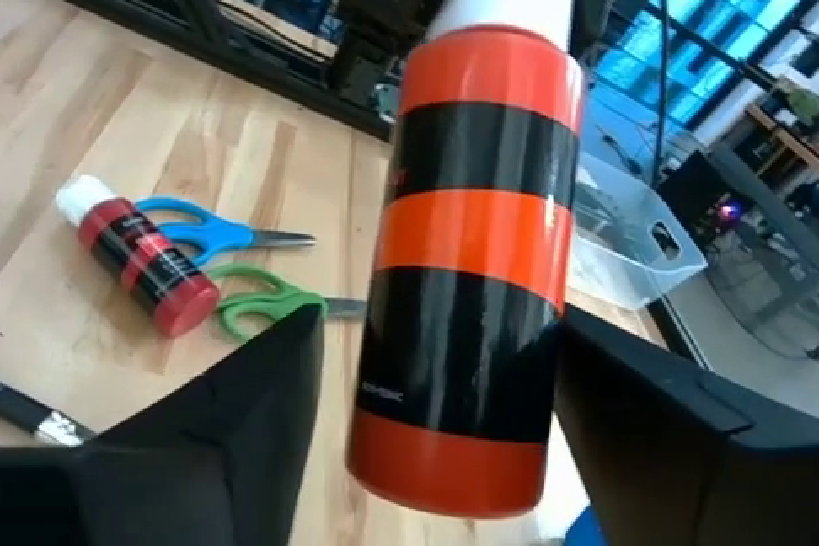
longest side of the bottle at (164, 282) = 4 inches.
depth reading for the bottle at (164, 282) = 11 inches.
